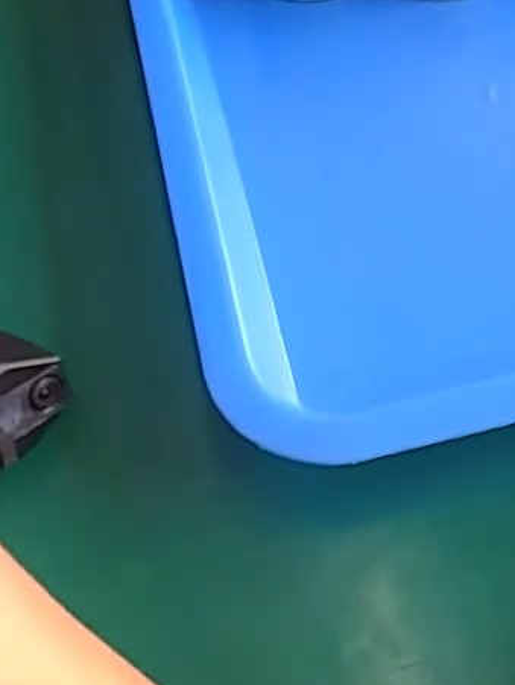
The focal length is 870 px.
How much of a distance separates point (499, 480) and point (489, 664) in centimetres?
4.7

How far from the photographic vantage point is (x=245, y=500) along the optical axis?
242mm

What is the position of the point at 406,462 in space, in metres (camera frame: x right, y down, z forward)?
(0.040, 0.031, 0.227)

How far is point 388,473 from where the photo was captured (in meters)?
0.228

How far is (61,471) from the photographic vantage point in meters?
0.271

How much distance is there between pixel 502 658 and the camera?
0.226m

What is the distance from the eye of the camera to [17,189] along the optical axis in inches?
20.57

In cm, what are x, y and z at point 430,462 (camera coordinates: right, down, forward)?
(4.6, 3.2, 22.8)

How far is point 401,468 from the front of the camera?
22.8 cm

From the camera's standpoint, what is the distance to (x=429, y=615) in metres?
0.229

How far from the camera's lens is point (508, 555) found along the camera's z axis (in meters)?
0.230

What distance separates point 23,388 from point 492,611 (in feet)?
0.464

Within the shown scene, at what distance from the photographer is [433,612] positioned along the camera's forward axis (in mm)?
229

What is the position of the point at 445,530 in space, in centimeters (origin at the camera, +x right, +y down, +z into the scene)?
(5.1, 5.0, 23.0)

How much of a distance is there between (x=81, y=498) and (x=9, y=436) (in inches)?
1.22
